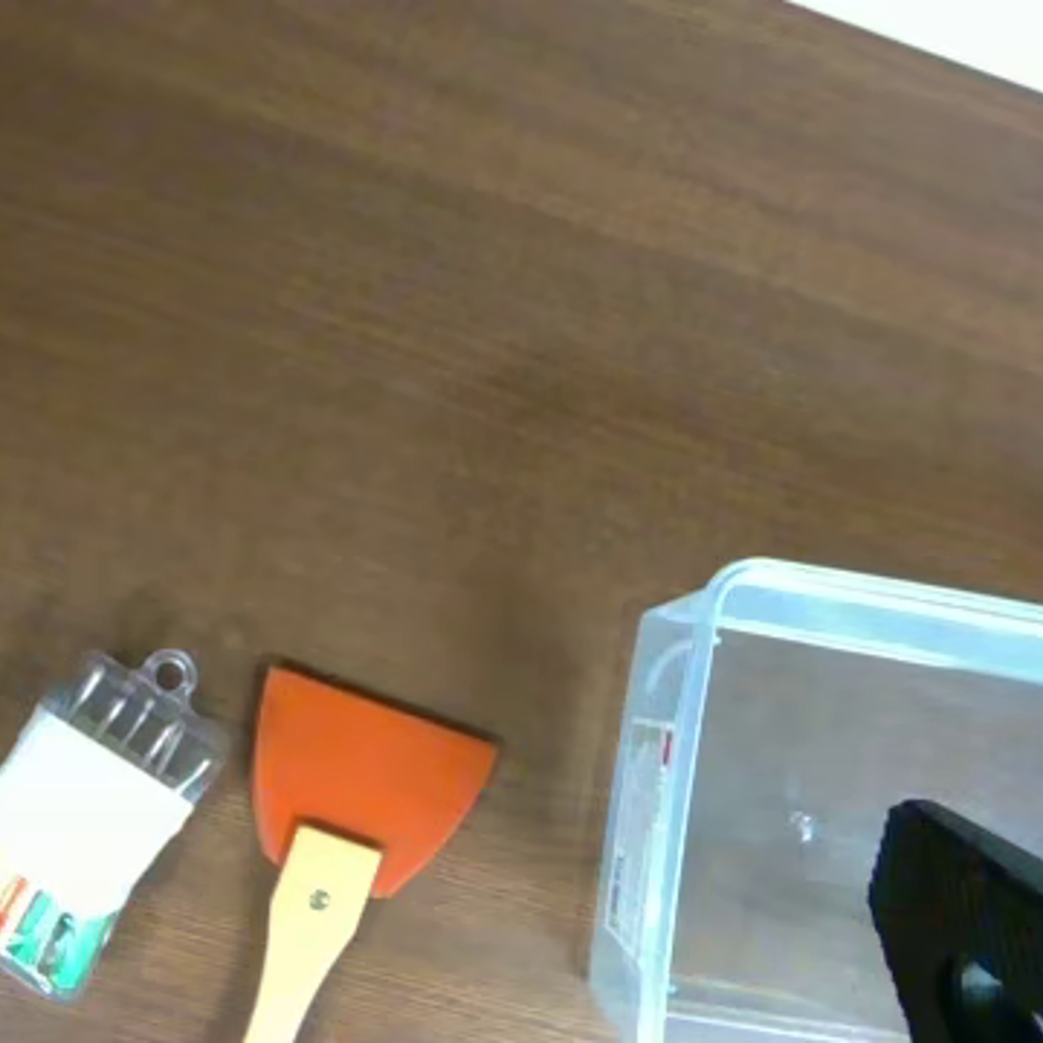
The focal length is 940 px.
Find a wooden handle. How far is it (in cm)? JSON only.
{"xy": [323, 893], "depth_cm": 35.4}
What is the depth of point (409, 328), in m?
0.409
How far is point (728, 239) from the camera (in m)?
0.435
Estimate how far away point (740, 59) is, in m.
0.451
